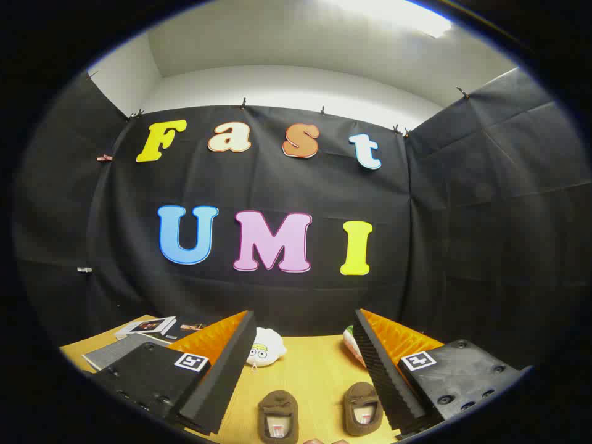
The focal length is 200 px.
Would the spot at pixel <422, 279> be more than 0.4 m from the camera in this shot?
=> Yes
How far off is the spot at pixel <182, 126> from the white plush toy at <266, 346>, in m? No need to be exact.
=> 1.36 m
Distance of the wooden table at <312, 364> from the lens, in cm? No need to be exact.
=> 51 cm
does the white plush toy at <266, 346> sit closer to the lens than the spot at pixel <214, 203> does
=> Yes
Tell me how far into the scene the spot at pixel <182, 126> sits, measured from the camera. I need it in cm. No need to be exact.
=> 98 cm
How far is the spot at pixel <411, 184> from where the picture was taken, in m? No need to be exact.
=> 1.11 m
